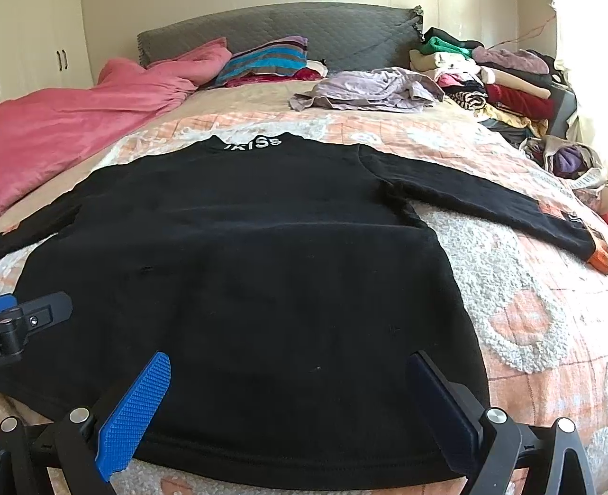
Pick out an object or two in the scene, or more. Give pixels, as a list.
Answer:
- bed [550, 322]

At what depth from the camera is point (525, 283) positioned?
0.197 m

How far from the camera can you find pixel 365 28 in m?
1.587

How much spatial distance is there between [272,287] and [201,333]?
2.24 inches

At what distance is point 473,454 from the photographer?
5.3 centimetres

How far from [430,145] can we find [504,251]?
1.090ft

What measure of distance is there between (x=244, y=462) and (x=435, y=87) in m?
1.024

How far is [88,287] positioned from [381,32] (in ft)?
7.255

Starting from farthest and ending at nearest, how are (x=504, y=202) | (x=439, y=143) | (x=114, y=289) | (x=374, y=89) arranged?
(x=374, y=89), (x=439, y=143), (x=504, y=202), (x=114, y=289)

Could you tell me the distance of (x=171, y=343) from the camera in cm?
16.8

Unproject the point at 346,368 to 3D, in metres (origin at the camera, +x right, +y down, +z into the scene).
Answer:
(0.025, 0.068, 0.156)

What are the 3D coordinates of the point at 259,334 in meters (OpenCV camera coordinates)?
(-0.027, 0.054, 0.173)

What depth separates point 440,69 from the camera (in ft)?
4.340

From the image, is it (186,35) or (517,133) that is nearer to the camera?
(517,133)

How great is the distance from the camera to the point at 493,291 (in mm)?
196

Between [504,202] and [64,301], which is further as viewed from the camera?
[504,202]

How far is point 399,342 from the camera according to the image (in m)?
0.166

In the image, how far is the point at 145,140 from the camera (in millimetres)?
581
